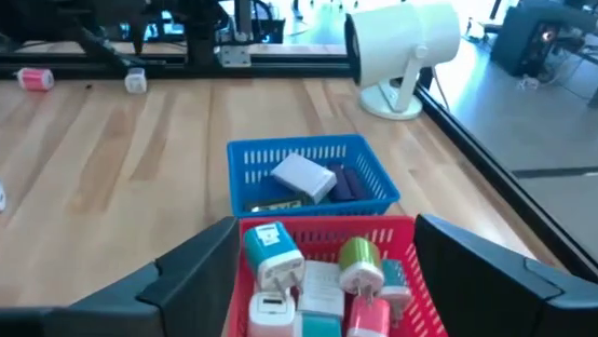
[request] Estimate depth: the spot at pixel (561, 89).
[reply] ~9.8ft
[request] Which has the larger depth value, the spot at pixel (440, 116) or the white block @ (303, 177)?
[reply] The spot at pixel (440, 116)
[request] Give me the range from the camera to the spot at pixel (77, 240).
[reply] ~1.1ft
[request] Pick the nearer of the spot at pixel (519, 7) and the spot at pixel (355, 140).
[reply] The spot at pixel (355, 140)
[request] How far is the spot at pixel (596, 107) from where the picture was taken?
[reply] ~9.0ft
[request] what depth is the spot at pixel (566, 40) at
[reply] ~9.8ft
